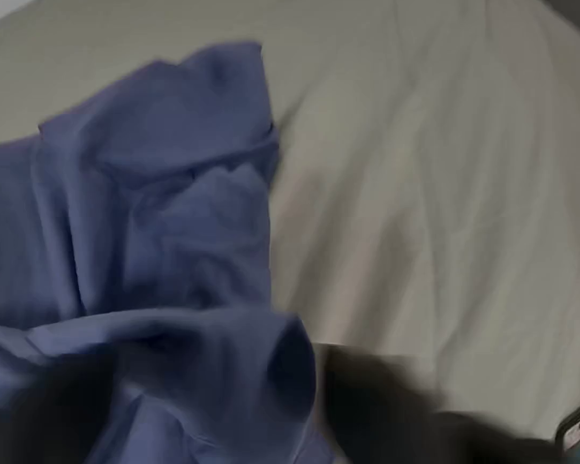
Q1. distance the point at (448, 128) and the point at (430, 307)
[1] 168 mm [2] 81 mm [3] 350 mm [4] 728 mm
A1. [1]

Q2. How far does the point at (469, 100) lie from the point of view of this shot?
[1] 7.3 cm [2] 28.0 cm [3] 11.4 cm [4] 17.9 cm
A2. [2]

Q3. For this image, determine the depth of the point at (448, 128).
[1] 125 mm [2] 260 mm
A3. [2]

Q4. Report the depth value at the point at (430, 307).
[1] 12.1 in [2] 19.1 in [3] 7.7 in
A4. [3]

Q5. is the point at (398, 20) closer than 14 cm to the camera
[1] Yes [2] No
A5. [2]

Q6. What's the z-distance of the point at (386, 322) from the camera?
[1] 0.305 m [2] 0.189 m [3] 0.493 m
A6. [2]

